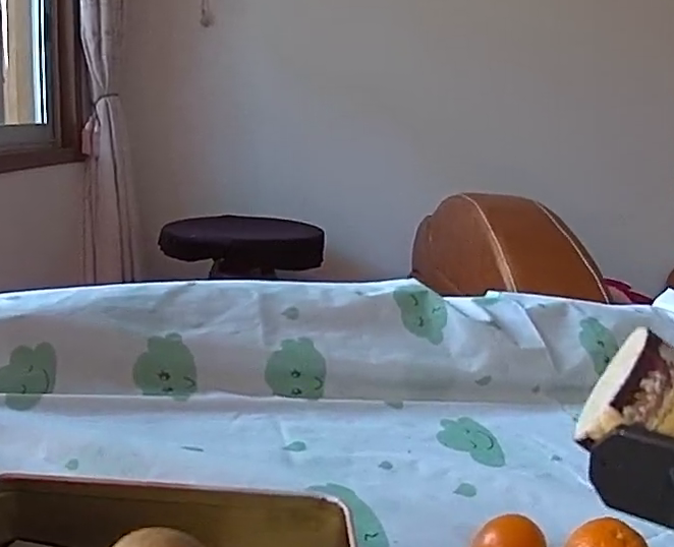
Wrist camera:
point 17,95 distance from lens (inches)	78.9
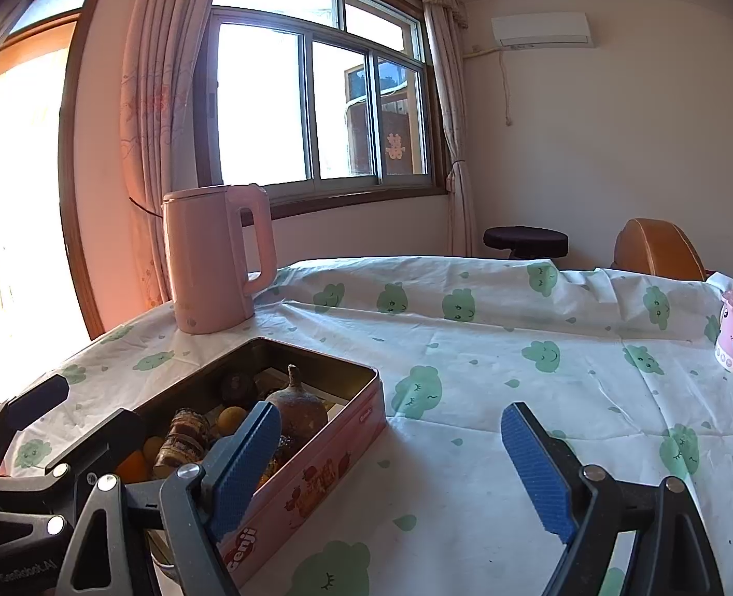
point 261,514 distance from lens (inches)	5.0
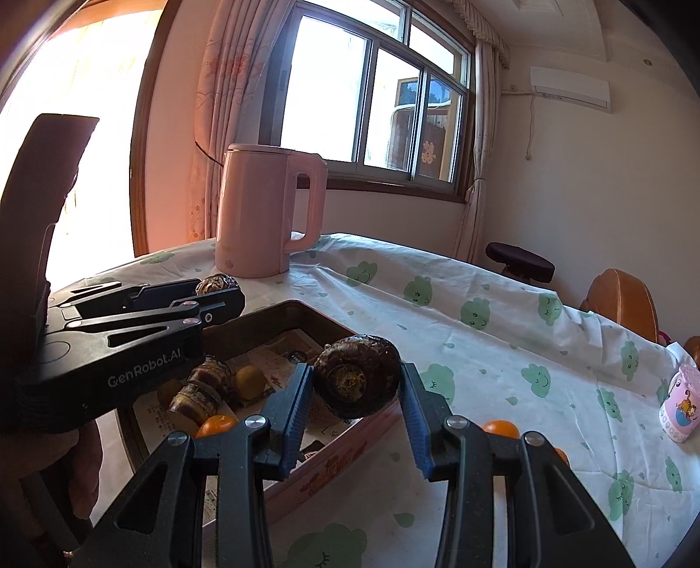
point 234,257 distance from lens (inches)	15.7
